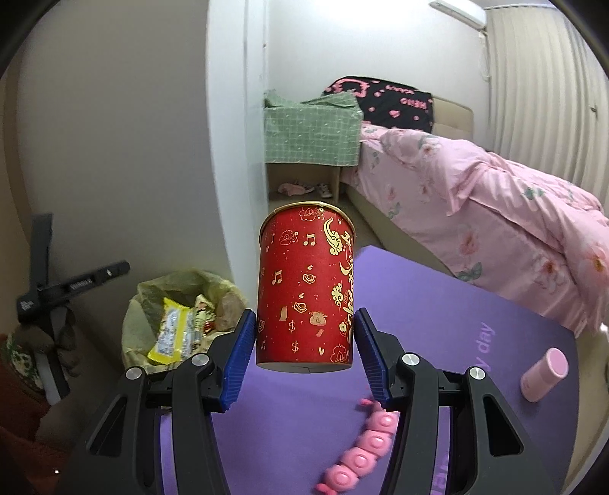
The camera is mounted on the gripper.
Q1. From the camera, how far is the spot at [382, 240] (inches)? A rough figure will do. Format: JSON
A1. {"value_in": 52}

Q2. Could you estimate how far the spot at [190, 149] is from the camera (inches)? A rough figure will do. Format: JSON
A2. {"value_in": 11}

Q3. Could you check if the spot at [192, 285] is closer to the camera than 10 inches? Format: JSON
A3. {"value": false}

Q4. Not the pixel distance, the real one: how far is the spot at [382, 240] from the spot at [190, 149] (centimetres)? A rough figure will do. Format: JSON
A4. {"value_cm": 121}

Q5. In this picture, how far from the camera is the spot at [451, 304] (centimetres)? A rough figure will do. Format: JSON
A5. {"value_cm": 33}

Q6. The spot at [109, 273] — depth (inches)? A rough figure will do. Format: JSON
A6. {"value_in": 9}

